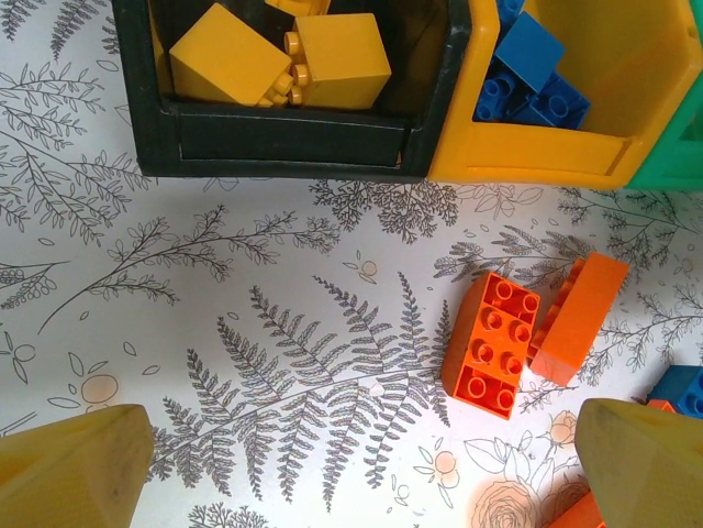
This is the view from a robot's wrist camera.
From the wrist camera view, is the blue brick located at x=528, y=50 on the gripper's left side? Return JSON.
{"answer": false}

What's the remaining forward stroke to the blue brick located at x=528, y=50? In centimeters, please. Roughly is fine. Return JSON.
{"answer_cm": 18}

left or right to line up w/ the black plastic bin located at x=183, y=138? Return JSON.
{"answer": "left"}

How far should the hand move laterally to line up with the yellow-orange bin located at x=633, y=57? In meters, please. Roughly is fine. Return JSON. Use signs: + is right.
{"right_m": 0.14}

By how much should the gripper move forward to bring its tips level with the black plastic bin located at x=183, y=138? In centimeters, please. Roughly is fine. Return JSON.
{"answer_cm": 9}

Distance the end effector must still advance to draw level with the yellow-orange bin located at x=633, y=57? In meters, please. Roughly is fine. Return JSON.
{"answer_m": 0.17}

